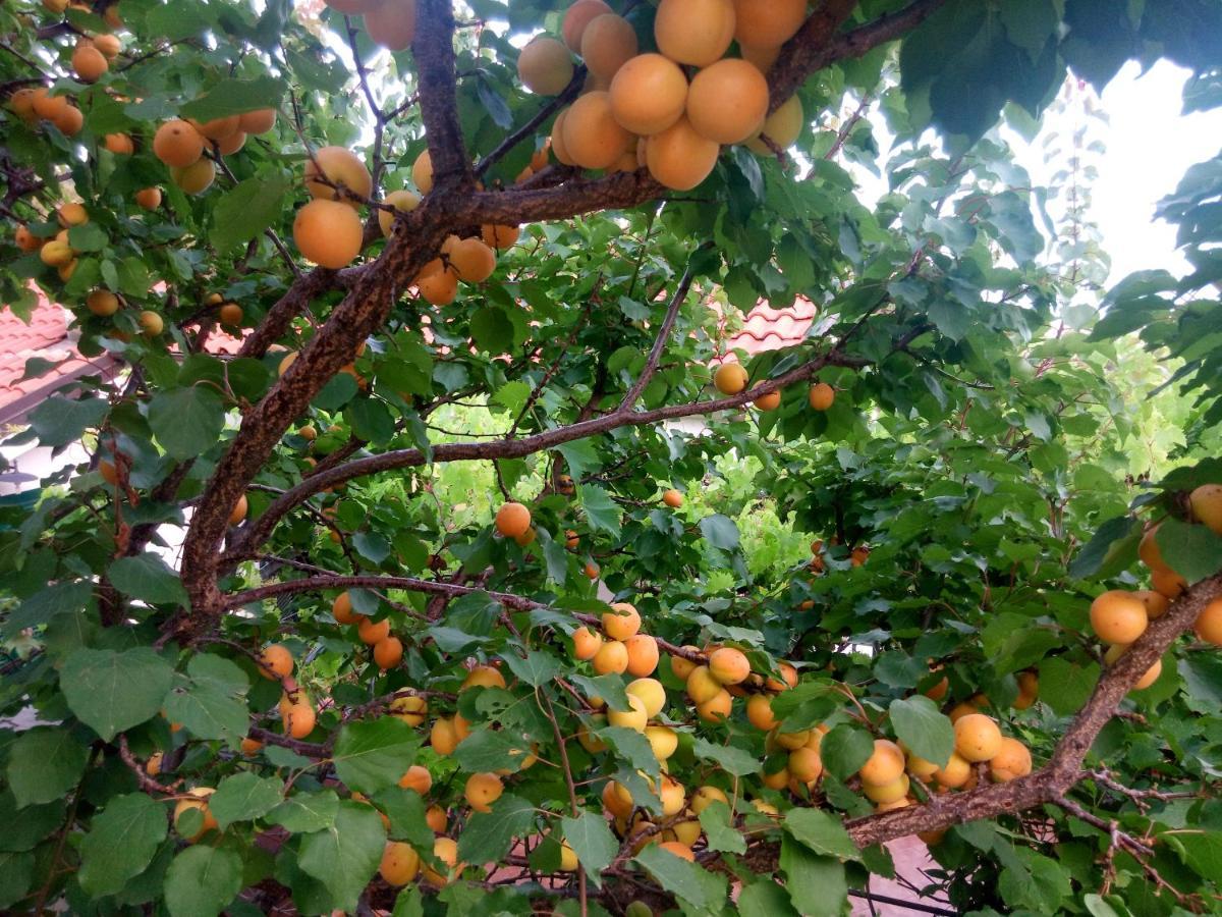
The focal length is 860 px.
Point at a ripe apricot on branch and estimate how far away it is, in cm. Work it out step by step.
Pixel: (727, 102)
Edges: (708, 137), (750, 63)
Size in the image = sqrt((750 - 708)^2 + (137 - 63)^2) = 85 px
True size: about 5.0 cm
Depth = focal length * true size / size in the image = 860 * 5.0 / 85 = 50.6 cm
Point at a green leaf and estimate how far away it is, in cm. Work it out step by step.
Pixel: (115, 687)
Edges: (61, 690), (170, 684)
Size in the image = sqrt((170 - 61)^2 + (690 - 684)^2) = 109 px
True size: about 7.8 cm
Depth = focal length * true size / size in the image = 860 * 7.8 / 109 = 61.5 cm
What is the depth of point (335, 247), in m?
0.62
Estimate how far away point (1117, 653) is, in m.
0.66
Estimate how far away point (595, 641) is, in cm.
79.9
